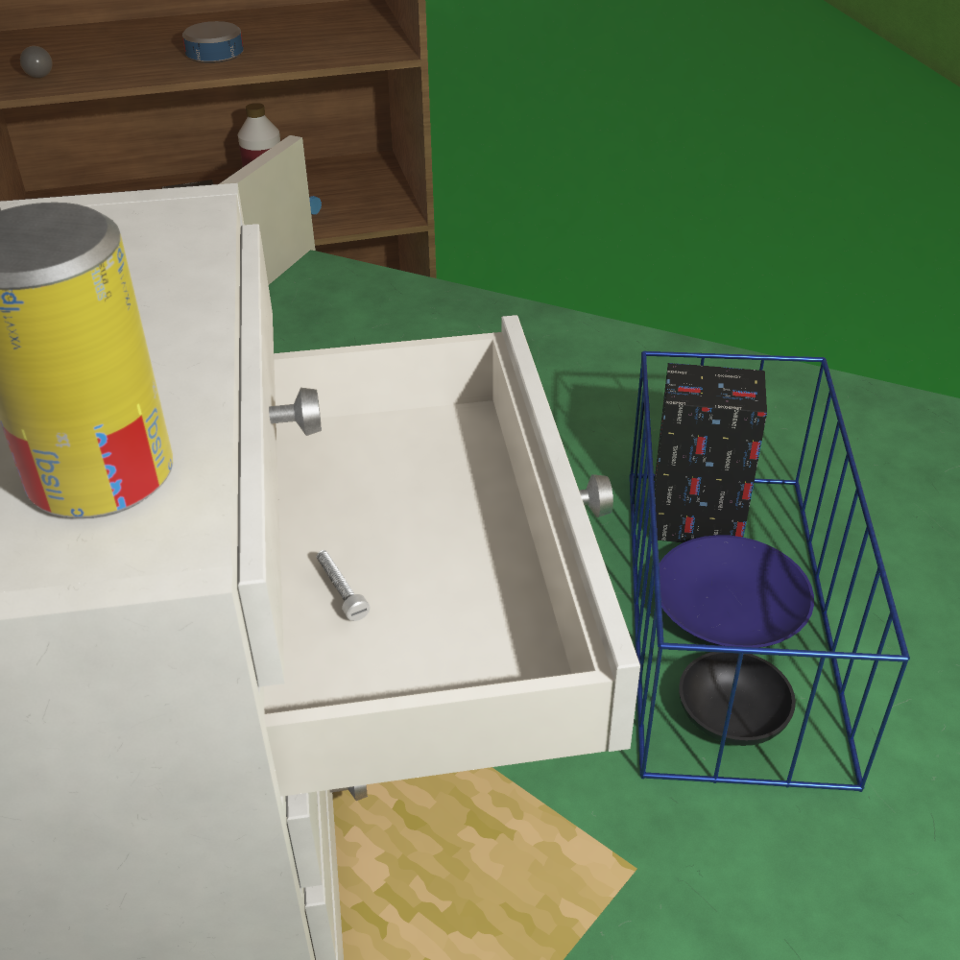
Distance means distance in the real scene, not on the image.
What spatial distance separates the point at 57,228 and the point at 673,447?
2.380 feet

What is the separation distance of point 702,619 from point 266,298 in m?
0.540

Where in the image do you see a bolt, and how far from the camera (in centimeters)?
(351, 600), 67.7 centimeters

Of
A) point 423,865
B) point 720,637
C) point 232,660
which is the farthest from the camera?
point 720,637

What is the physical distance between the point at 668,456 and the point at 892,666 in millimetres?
279

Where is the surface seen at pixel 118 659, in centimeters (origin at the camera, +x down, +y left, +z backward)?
(7.5, 15.2, -47.3)

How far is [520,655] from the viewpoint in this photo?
0.662 meters

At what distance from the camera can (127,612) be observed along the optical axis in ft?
1.499

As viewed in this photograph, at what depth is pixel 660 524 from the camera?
1139mm

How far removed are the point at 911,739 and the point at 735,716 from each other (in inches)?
5.82

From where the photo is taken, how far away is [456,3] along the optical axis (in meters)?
4.398

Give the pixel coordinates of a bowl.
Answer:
(753,701)

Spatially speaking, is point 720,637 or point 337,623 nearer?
point 337,623

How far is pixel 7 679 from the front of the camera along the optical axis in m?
0.470

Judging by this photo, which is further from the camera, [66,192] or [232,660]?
[66,192]

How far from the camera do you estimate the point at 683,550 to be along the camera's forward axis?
110.8 centimetres

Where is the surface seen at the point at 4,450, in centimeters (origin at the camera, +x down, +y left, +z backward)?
(-1.4, 22.5, -53.3)

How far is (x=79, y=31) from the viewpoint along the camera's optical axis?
175.8 centimetres

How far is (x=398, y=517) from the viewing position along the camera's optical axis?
0.756m
